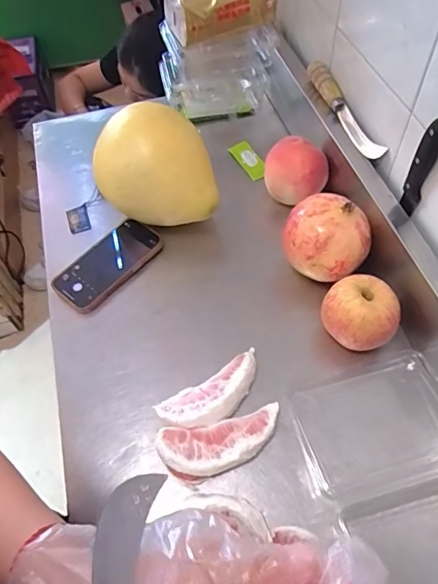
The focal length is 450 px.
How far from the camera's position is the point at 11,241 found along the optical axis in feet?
5.000

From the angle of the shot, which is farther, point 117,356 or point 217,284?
point 217,284

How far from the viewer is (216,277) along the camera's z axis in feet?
2.046

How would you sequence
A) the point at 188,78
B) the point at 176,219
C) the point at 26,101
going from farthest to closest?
the point at 26,101
the point at 188,78
the point at 176,219

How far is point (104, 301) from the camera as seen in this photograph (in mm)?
597

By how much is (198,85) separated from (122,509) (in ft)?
2.419

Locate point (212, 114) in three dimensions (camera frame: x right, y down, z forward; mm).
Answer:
(-12, -303, 774)

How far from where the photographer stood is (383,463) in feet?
1.533

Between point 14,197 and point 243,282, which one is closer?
point 243,282

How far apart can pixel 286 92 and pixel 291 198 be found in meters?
0.259

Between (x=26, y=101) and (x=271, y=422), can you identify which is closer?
(x=271, y=422)

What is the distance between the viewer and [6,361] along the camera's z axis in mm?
1398

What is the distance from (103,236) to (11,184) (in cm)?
114.1

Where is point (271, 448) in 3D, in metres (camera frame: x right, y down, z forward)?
(0.056, 0.167, 0.485)

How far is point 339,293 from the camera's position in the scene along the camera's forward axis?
505 millimetres

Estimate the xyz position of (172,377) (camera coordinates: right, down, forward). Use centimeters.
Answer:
(-5.5, 10.1, 53.7)

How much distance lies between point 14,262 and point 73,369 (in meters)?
1.103

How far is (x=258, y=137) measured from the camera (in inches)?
32.32

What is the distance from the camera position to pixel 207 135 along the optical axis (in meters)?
0.763

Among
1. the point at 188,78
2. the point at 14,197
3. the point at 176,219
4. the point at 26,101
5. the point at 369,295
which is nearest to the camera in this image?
the point at 369,295

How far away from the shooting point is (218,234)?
65.3 cm

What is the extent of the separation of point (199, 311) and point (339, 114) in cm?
33.2

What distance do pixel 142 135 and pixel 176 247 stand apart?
0.161 m
